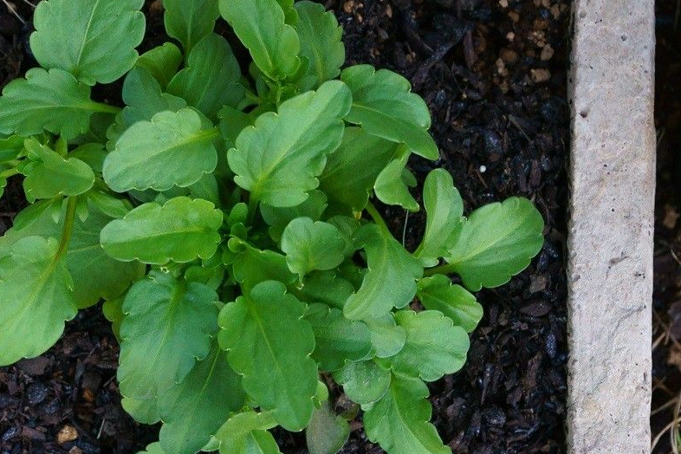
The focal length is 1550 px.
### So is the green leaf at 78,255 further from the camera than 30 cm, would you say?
Yes.

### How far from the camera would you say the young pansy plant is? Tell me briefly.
Its depth is about 44.6 cm.

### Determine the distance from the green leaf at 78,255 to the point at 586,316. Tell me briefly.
It's about 16.2 cm.

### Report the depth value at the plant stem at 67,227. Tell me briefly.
It's roughly 45.8 cm from the lens.

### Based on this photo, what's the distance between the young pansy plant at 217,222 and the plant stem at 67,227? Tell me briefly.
Just about 4.6 cm.

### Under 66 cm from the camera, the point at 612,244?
Yes.

